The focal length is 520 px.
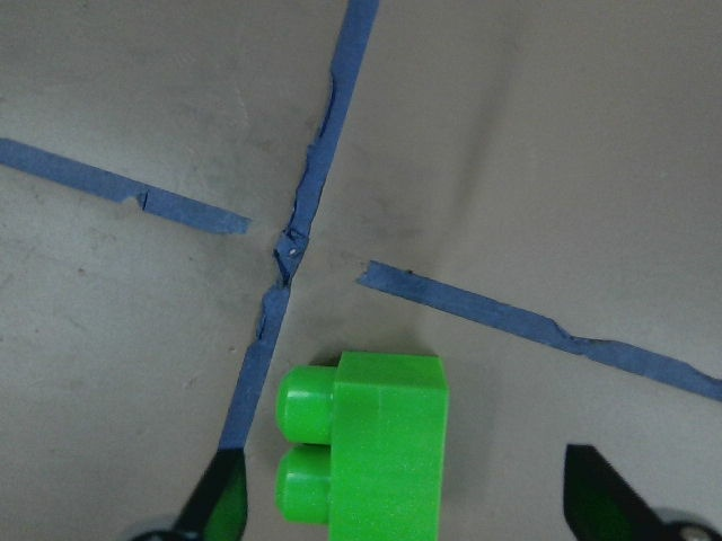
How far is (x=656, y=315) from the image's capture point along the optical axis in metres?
0.193

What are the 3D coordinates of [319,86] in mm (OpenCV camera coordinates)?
(-15, -64, 183)

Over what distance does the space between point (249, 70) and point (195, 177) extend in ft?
0.140

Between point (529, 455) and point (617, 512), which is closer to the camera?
point (617, 512)

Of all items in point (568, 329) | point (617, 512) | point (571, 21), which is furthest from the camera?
point (568, 329)

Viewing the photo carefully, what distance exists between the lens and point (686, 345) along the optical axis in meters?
0.195

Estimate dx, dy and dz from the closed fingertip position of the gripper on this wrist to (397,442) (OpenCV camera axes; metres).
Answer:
(0.000, -0.001, 0.013)

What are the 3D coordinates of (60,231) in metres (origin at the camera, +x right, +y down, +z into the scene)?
(-0.114, -0.015, 0.197)

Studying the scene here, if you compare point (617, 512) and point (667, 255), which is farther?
point (667, 255)

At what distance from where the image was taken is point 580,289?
192 millimetres

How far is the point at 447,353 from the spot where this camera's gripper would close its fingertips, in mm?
51

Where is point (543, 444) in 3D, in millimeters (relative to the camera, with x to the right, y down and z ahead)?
(70, 68, 204)

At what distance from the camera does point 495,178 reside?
18.6cm

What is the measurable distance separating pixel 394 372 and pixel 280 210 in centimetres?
7.1

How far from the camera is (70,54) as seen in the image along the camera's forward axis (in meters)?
0.184

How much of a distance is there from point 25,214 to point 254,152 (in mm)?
91

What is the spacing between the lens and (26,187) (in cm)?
19.4

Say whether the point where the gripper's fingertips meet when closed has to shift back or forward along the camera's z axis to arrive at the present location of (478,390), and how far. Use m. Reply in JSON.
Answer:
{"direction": "forward", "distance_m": 0.042}

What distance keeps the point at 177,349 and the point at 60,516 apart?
0.094 meters

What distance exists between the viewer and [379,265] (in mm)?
194

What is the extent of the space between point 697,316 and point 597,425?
5.5cm

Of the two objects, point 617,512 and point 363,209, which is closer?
point 617,512

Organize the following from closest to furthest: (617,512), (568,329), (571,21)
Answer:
1. (617,512)
2. (571,21)
3. (568,329)

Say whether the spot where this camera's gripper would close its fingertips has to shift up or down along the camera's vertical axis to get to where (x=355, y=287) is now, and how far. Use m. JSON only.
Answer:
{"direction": "up", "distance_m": 0.051}

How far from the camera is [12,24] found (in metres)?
0.183

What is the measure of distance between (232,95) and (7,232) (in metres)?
0.102

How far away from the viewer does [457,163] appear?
0.186 m
